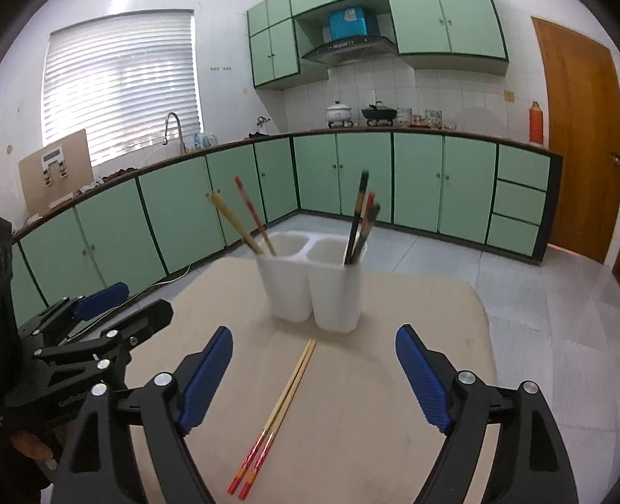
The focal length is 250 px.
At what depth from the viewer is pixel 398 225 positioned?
1835 millimetres

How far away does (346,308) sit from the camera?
1.057 feet

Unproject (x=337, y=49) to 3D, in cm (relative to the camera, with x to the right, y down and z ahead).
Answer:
(21.0, -164.8, 149.6)

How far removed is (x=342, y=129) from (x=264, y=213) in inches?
37.34

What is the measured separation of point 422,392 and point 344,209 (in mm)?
2077

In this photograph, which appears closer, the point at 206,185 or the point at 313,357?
the point at 313,357

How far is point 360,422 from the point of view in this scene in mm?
219

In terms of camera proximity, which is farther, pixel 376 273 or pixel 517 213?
pixel 517 213

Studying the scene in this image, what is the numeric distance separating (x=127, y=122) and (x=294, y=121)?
1.852 meters

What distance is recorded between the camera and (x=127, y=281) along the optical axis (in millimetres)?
1243

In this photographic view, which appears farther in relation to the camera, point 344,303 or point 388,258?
point 388,258

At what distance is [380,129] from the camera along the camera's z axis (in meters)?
1.559

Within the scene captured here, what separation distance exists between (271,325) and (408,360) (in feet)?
1.021

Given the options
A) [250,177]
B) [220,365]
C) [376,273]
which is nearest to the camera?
[220,365]

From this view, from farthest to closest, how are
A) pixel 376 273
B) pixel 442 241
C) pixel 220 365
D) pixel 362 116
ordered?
1. pixel 362 116
2. pixel 442 241
3. pixel 376 273
4. pixel 220 365

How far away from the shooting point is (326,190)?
211.6 cm

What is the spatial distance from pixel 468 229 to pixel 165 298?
206.4 centimetres

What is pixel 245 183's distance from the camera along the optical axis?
1.814 m

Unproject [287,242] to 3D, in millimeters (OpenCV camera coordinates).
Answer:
(-34, -15, 380)

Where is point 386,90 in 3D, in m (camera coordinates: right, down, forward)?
(0.692, -1.489, 1.831)

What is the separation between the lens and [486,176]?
4.007 ft

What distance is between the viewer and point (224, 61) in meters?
1.817

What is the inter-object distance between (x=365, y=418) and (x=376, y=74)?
2.490 m
